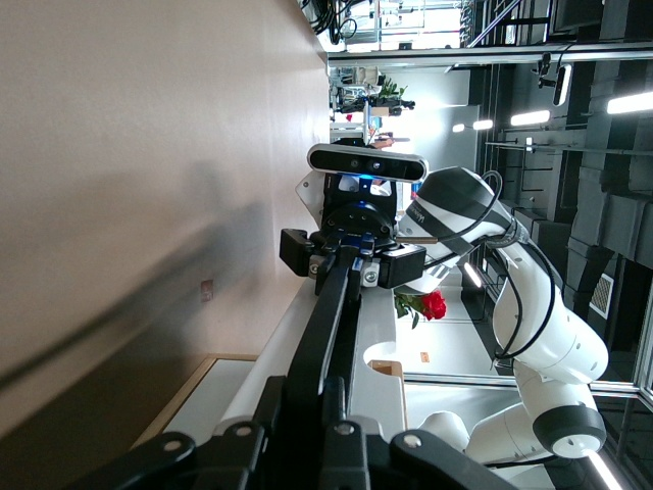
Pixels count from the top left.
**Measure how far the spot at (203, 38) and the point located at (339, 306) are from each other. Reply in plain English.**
The direct distance between the spot at (203, 38) and the point located at (339, 306) works out to 34.5 cm.

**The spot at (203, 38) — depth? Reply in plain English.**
Along the camera's viewing axis, the spot at (203, 38) is 40.0 cm out.

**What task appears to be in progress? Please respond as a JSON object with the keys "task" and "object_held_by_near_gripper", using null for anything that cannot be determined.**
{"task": null, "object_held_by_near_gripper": null}

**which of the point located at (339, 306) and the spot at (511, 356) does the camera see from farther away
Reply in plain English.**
Measured from the camera, the farther of the point located at (339, 306) and the spot at (511, 356) is the spot at (511, 356).

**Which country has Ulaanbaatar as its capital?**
Ulaanbaatar is the capital of Mongolia.

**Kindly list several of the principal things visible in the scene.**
White robot arm, camera module, black gripper, red flower, ceiling lights, cables

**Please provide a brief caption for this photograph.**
Robot arm in a workshop, viewed sideways

